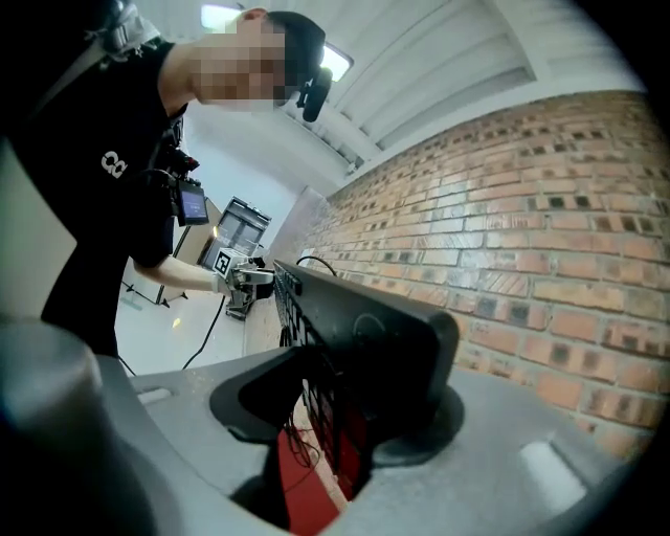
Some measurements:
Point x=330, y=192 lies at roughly 1.93 m from the camera.
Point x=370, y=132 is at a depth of 1.28 m.
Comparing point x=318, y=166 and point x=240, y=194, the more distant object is point x=240, y=194.
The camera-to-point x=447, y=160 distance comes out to 0.55 m.
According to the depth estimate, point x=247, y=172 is 3.75 m from the camera.
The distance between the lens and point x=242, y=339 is 2.41 m.
